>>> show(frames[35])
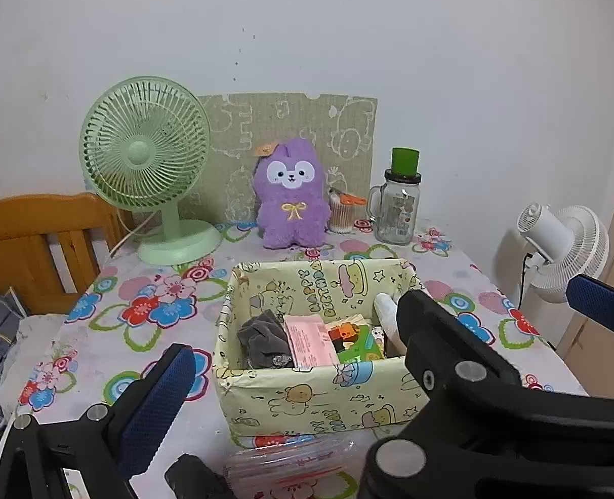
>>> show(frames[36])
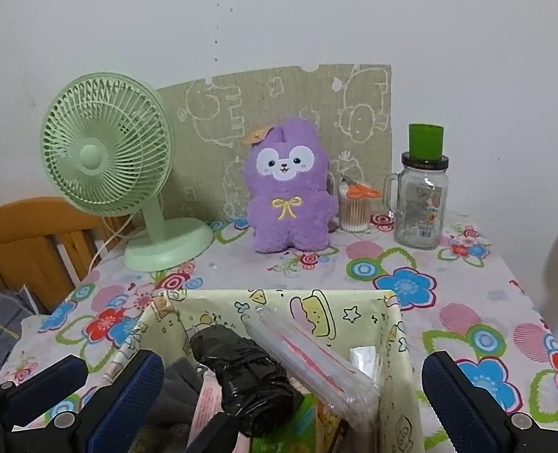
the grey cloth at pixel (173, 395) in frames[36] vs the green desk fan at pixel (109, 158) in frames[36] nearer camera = the grey cloth
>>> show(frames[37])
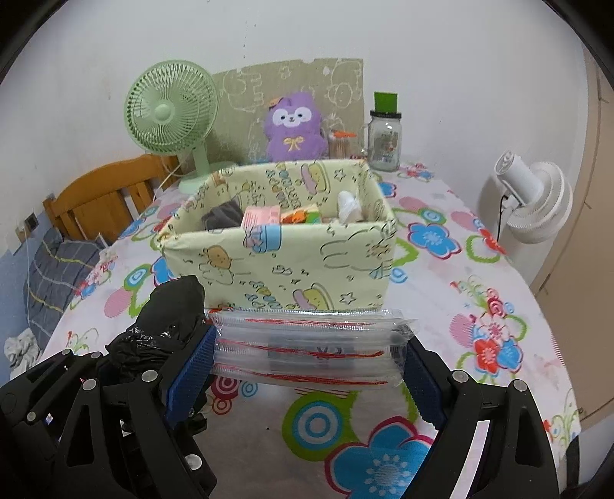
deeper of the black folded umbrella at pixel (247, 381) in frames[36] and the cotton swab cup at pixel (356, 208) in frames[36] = the cotton swab cup
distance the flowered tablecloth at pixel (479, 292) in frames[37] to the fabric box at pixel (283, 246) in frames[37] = 22.7 cm
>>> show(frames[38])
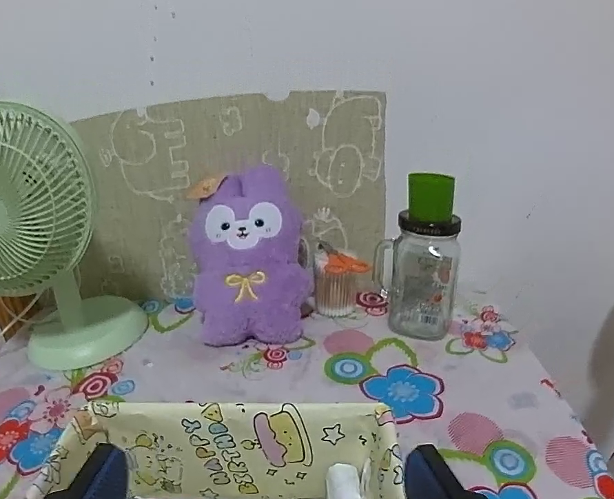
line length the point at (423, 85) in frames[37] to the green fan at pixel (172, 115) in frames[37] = 61.5 cm
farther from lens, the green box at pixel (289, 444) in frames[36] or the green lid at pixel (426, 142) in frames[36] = the green lid
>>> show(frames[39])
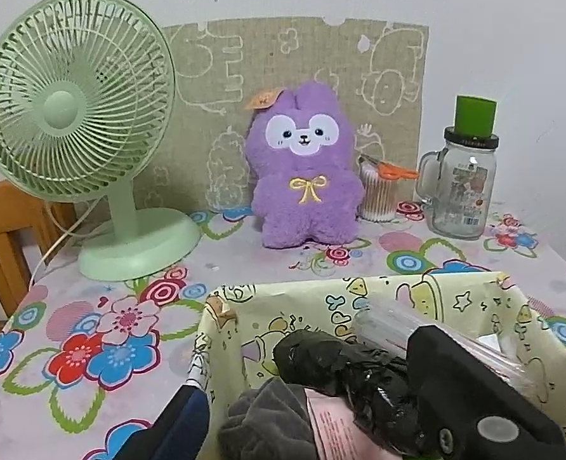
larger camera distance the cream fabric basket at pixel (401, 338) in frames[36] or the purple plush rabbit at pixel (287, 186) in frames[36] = the purple plush rabbit
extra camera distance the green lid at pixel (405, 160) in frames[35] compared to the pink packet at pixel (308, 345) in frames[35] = 27.0 cm
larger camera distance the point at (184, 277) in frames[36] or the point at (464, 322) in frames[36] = the point at (184, 277) in frames[36]
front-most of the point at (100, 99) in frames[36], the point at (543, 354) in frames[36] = the point at (543, 354) in frames[36]
